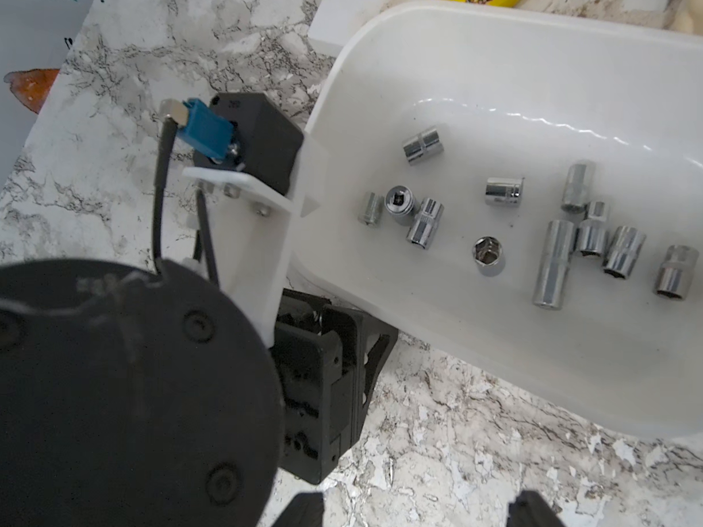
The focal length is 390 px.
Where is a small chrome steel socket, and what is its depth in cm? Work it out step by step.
Position in the image: (676, 269)
Opposite edges: (668, 298), (683, 245)
Span in pixels = sqrt((683 - 668)**2 + (298 - 245)**2) = 55 px
Real span ~ 2.8 cm
Distance from the camera = focal length * real span / span in pixels = 390 * 2.8 / 55 = 19.9 cm
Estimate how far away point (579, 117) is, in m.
0.23
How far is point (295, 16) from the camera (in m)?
0.34
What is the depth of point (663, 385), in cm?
20.2
